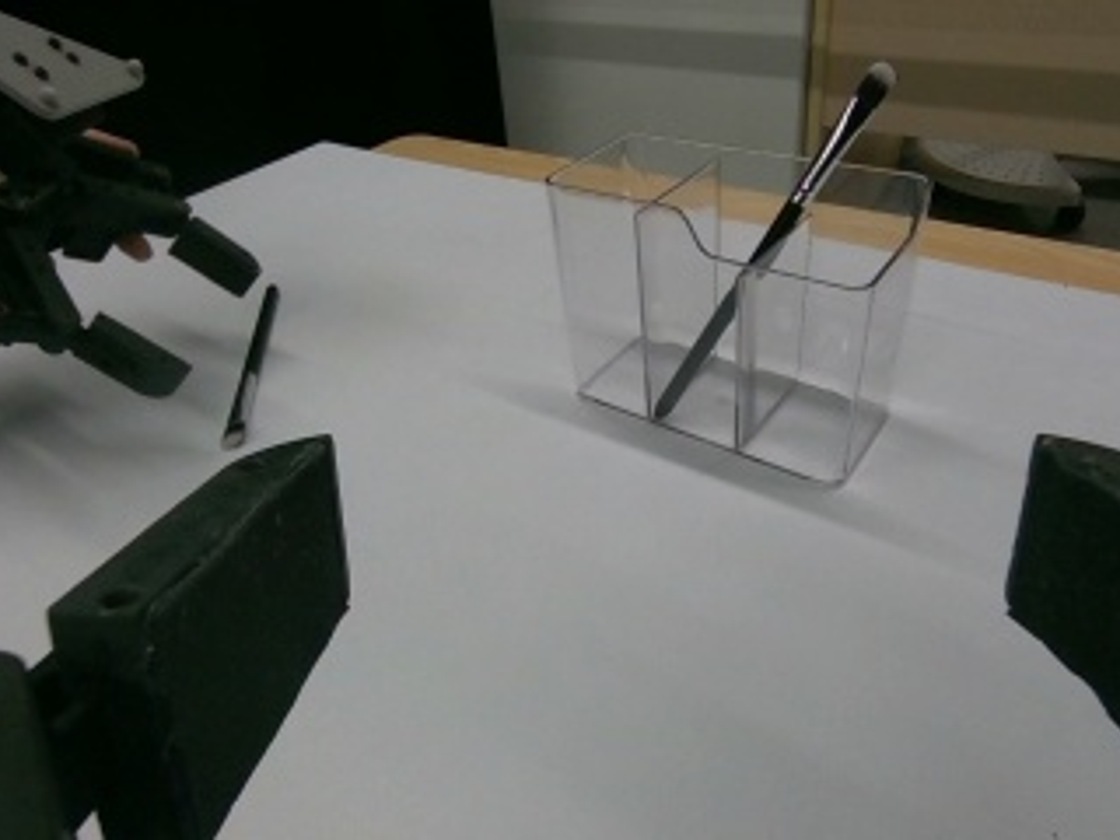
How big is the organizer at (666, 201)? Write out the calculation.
Physical span ≈ 12.9 cm
Edges: (560, 281), (896, 332)
Span in the image = √((896 − 560)² + (332 − 281)²) = 340 px
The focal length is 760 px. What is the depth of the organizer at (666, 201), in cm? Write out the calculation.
Depth = focal length × physical span / span in the image = 760 × 12.9 / 340 = 28.8 cm
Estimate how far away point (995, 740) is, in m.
0.20
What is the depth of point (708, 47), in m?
1.50
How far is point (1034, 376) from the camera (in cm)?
33.0
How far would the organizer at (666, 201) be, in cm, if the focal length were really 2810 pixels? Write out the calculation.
Depth = focal length × physical span / span in the image = 2810 × 12.9 / 340 = 106.6 cm
